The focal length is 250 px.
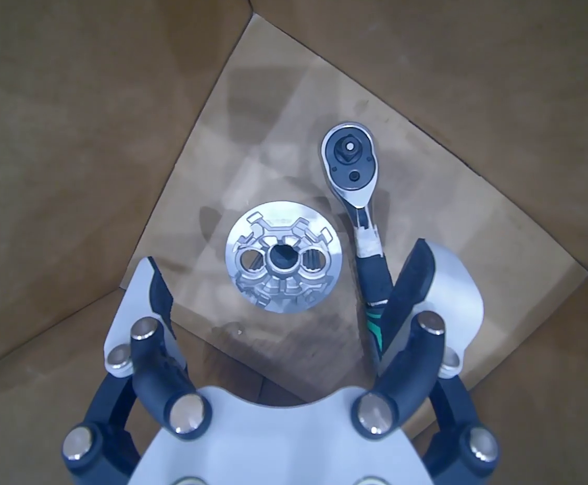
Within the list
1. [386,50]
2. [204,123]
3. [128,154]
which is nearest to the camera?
[386,50]

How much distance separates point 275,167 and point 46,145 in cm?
11.4

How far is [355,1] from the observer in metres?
0.079

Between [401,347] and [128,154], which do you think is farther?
[128,154]

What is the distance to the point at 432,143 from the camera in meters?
0.153

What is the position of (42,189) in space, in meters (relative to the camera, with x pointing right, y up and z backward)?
(-0.098, 0.020, -0.091)

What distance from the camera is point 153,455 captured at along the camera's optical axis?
53mm

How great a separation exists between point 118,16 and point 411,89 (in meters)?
0.122

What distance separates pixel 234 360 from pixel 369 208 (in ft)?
0.541

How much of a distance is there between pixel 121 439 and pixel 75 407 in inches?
3.90

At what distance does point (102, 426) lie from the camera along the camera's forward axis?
68mm

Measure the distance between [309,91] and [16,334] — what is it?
0.213 metres

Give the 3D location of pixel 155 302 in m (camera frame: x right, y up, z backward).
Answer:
(-0.051, -0.023, -0.093)

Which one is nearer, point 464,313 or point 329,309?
point 464,313

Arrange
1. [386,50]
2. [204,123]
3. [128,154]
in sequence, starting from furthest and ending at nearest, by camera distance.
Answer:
1. [204,123]
2. [128,154]
3. [386,50]

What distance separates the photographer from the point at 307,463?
0.052 meters

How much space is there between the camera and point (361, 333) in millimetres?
198

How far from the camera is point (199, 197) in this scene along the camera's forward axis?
178mm

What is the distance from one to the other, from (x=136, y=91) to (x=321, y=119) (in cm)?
10.2

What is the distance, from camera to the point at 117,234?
0.524 ft

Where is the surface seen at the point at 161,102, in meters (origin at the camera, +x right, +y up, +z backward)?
(-0.068, 0.070, -0.121)

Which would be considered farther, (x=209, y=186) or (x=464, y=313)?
(x=209, y=186)

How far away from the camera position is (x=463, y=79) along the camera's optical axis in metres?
0.084
